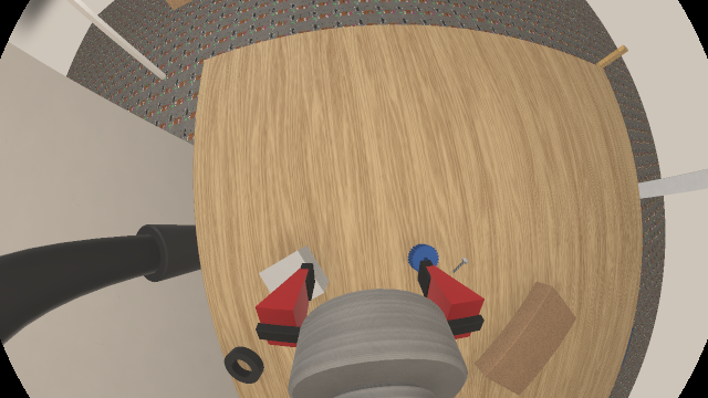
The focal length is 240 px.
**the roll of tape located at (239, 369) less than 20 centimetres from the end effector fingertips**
no

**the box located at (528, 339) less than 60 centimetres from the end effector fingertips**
yes

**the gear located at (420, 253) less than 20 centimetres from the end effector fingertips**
yes

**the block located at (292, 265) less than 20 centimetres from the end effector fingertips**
yes

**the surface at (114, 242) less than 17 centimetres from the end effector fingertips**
no

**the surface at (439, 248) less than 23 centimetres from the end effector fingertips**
yes

